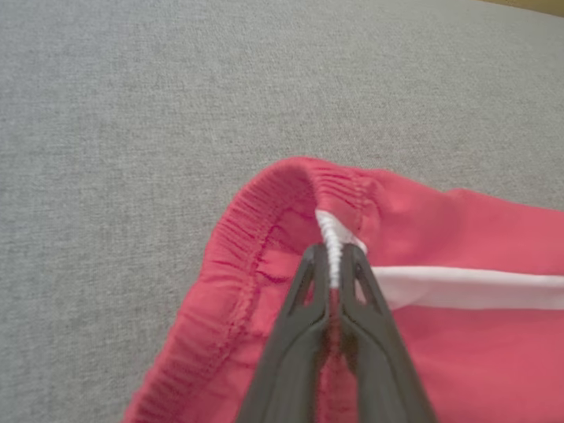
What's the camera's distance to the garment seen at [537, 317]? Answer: About 130 mm.
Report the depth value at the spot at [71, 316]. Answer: About 127 mm.
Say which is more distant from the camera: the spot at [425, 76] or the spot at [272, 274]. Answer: The spot at [425, 76].
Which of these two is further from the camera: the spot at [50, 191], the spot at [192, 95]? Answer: The spot at [192, 95].
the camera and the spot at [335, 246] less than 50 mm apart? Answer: No.
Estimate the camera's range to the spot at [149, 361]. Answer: About 123 mm.
